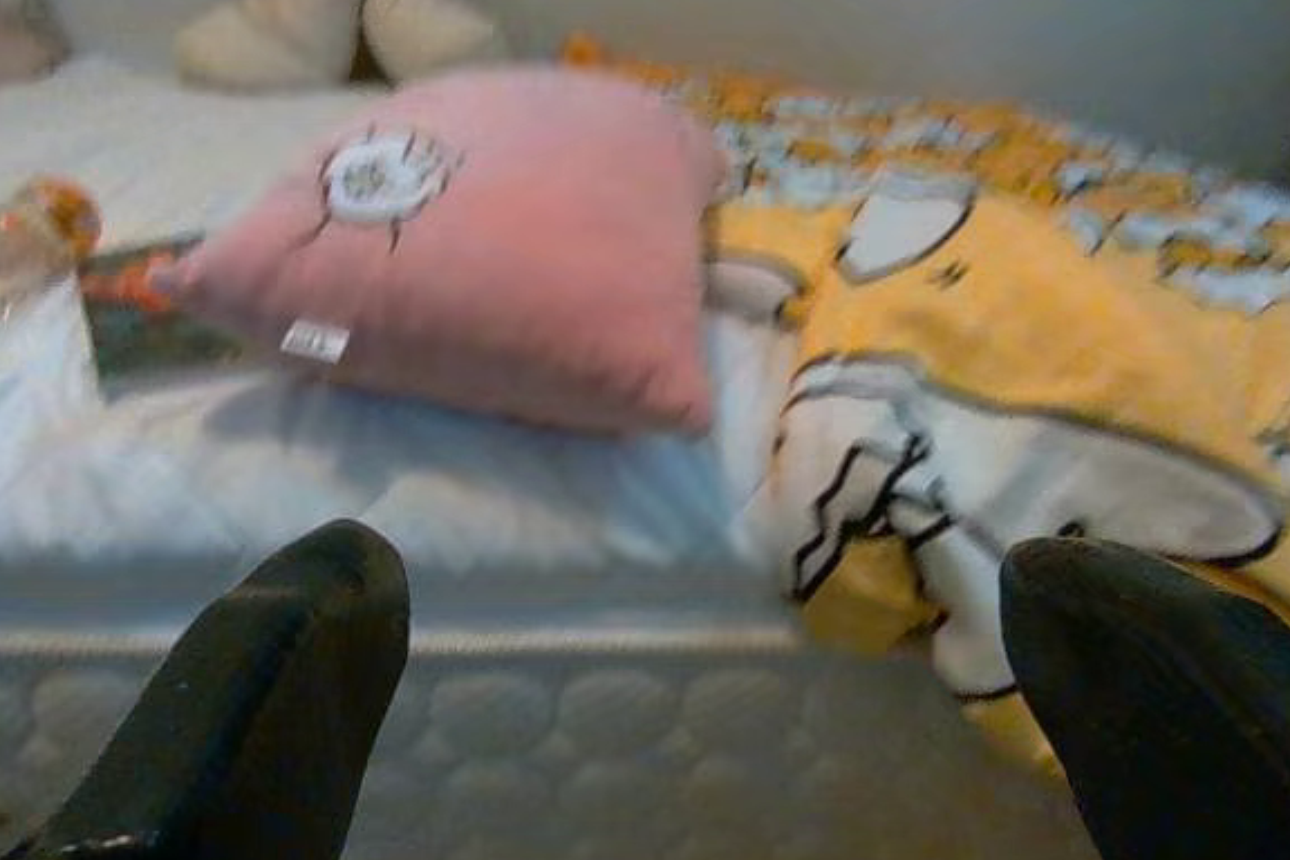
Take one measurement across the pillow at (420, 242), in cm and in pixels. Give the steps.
Actual span ≈ 23.8 cm
Opposite edges: (215, 235), (698, 253)
Span in pixels = √((698 − 215)² + (253 − 235)²) = 483 px
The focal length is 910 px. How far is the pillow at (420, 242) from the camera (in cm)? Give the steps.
Depth = focal length × actual span ÷ span in pixels = 910 × 23.8 ÷ 483 = 44.8 cm
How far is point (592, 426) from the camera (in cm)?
43.6
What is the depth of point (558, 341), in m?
0.41
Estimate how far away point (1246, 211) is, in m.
0.86
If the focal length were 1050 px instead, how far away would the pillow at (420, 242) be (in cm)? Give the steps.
Depth = focal length × actual span ÷ span in pixels = 1050 × 23.8 ÷ 483 = 51.7 cm
